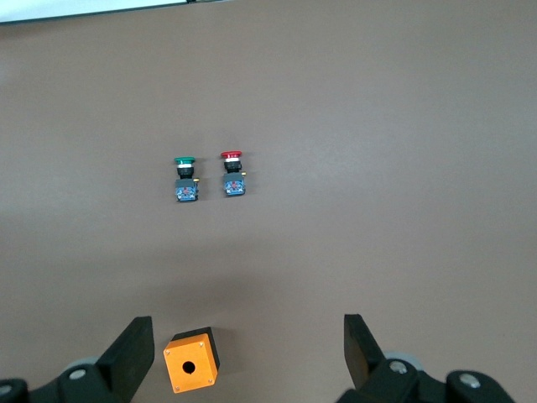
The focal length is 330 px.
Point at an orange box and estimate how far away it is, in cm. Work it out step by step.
Location: (190, 356)
Opposite edges: (167, 366), (217, 354)
Span in pixels = sqrt((217 - 167)^2 + (366 - 354)^2) = 51 px
Physical span ≈ 8.7 cm
Depth = focal length * physical span / span in pixels = 330 * 8.7 / 51 = 56.3 cm
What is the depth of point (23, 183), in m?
0.61
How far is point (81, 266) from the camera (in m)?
0.61
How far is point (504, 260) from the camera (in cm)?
59.8
